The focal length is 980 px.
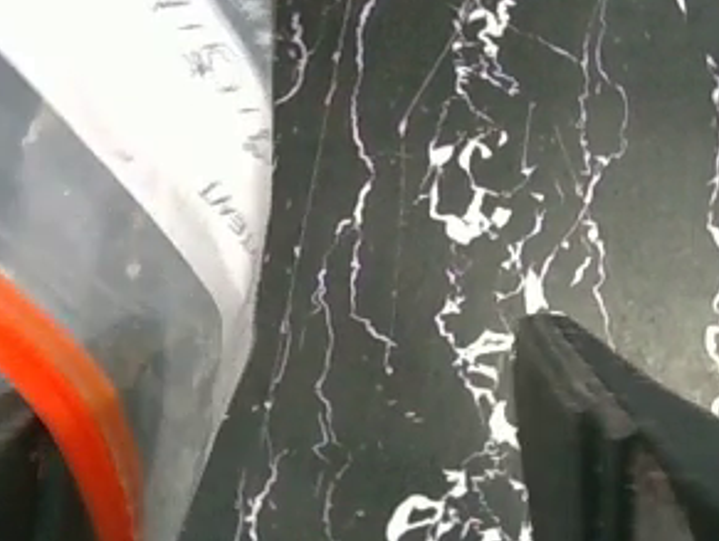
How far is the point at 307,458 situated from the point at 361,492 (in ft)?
0.08

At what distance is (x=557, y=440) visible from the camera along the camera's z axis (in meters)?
0.12

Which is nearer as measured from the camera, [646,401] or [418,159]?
[646,401]

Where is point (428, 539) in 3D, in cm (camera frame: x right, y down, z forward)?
(2.4, 9.3, 34.1)

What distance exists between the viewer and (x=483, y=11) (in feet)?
1.24

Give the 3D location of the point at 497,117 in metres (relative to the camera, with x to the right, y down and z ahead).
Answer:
(0.053, -0.058, 0.368)

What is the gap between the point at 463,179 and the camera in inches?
14.40

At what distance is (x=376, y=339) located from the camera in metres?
0.36

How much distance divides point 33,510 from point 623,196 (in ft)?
0.95

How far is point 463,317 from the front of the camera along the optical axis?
355mm

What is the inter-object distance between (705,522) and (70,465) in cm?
6.5

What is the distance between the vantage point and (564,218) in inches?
13.87

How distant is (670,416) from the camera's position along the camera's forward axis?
99 millimetres

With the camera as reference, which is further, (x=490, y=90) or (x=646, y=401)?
(x=490, y=90)

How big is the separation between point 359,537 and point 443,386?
6.0 cm

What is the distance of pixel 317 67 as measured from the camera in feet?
1.28
